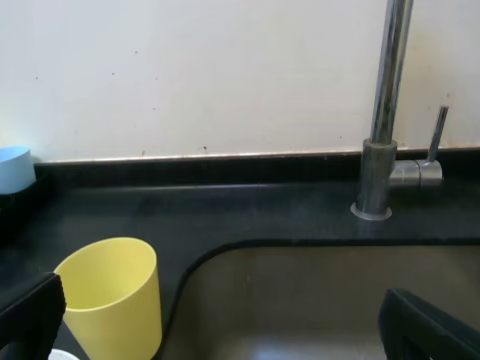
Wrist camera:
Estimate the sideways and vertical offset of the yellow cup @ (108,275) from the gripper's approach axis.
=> left by 0.095 m, then down by 0.120 m
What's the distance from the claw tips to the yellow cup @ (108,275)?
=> 0.197 m
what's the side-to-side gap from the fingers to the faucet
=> right by 0.186 m
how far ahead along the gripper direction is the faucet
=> 0.268 m
